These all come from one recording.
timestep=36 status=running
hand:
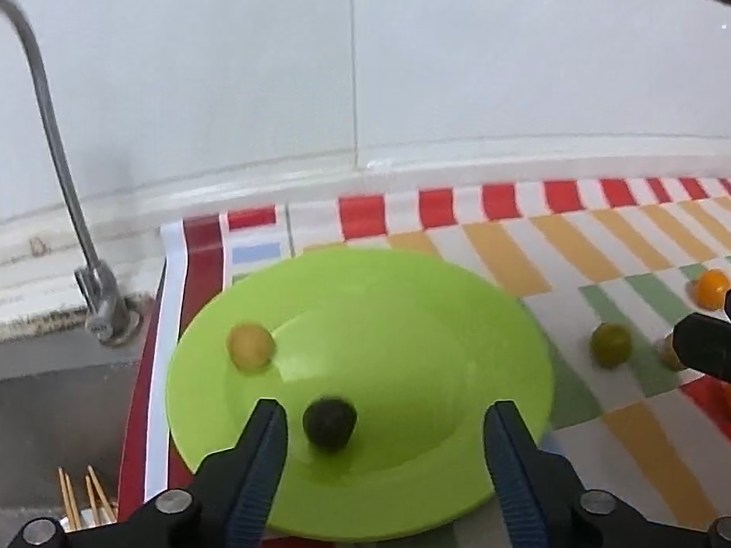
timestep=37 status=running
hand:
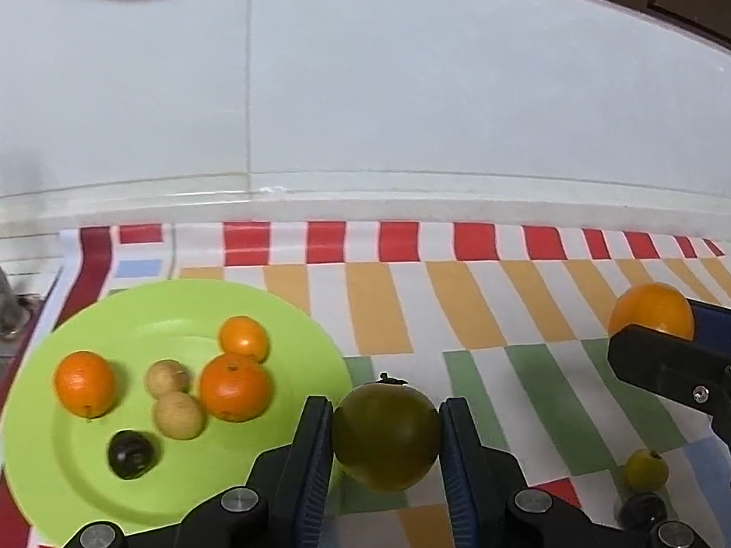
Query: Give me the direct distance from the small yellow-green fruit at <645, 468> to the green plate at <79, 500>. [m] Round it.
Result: Around 0.32 m.
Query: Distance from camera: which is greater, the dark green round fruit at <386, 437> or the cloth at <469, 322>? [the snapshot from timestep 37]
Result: The cloth.
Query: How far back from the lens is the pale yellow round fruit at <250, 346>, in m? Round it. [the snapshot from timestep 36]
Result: Around 0.27 m.
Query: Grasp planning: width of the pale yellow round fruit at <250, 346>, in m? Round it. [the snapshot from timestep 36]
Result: Around 0.03 m.
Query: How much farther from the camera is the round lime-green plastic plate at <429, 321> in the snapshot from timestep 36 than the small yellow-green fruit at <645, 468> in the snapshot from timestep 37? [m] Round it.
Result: 0.07 m.
